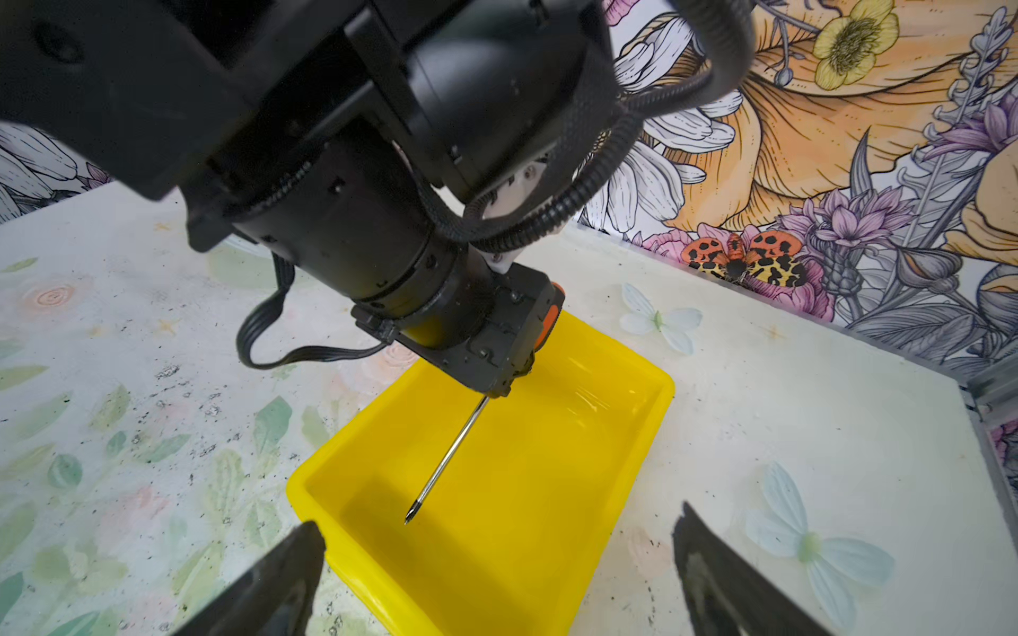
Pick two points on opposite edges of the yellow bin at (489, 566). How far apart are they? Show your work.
Actual size ≈ 25.0 cm
Edge pixels: (369, 607), (644, 360)
Size in pixels = sqrt((644 - 369)^2 + (607 - 360)^2) = 370 px
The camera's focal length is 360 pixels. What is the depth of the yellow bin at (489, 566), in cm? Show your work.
Depth = focal length * actual size / size in pixels = 360 * 25.0 / 370 = 24.3 cm
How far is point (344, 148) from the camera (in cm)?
10.0
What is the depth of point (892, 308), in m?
0.448
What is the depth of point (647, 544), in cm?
28.8
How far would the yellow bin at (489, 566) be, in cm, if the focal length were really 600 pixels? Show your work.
Depth = focal length * actual size / size in pixels = 600 * 25.0 / 370 = 40.5 cm
